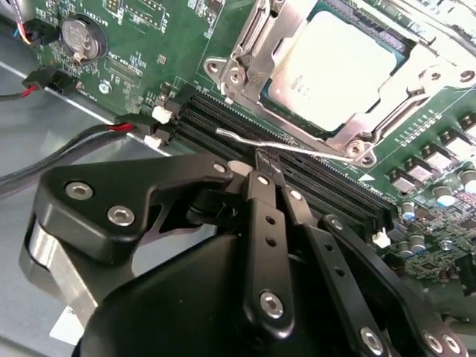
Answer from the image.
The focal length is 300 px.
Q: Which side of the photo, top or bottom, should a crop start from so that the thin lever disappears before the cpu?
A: Bottom.
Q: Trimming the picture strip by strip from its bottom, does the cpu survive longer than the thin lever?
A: Yes.
